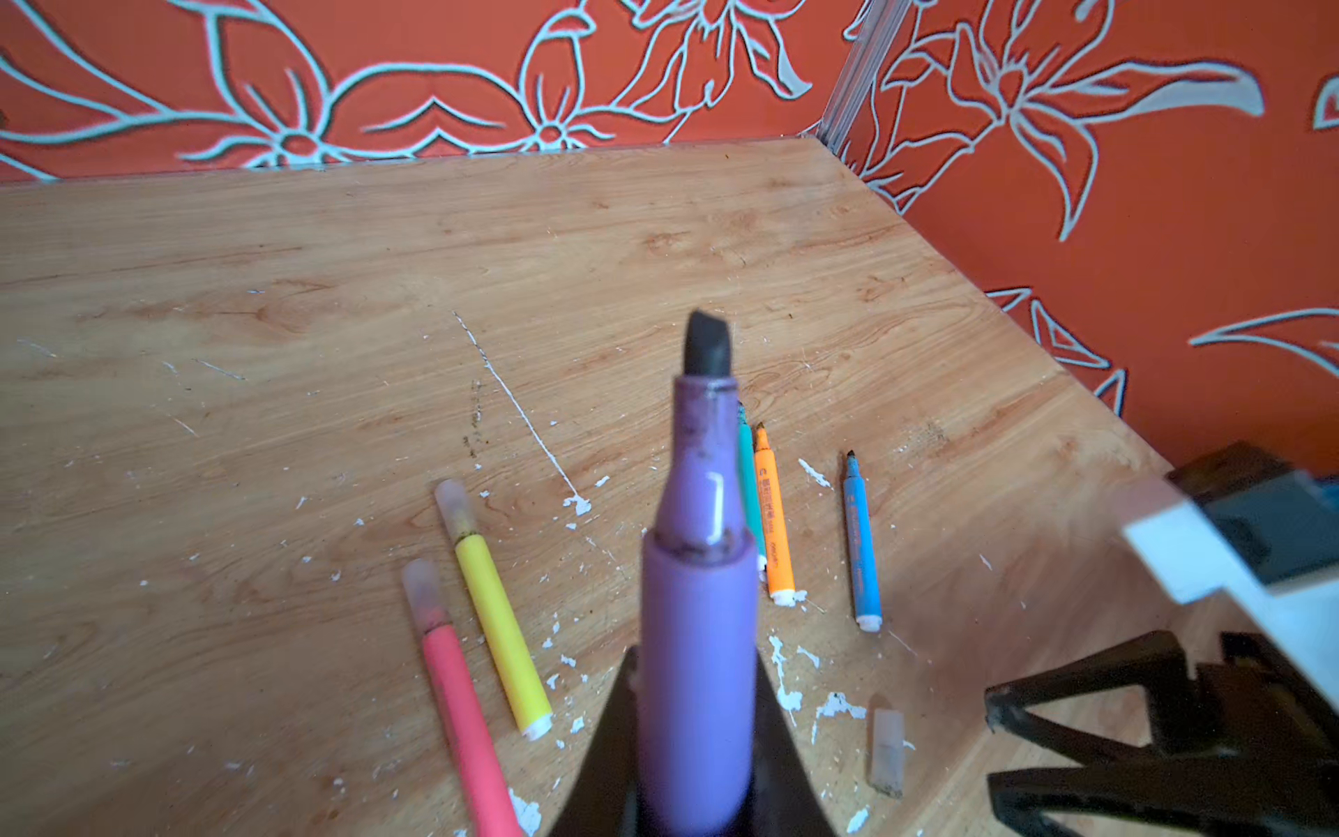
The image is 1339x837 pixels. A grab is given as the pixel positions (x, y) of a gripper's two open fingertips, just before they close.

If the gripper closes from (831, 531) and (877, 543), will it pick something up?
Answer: Yes

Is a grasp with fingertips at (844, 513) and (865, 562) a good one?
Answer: No

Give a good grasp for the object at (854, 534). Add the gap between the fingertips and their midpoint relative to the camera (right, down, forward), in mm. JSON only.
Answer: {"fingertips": [[831, 527], [876, 538]], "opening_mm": 34, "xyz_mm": [122, 86, 331]}

